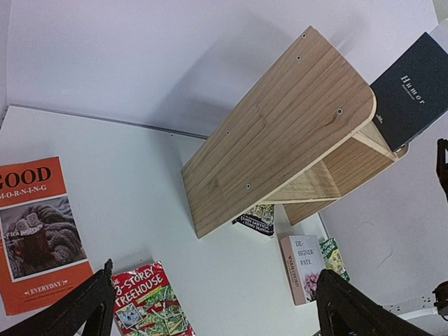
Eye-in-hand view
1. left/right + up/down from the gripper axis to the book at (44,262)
Left: 11.4 in / down: 7.5 in.
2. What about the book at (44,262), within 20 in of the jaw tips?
Yes.
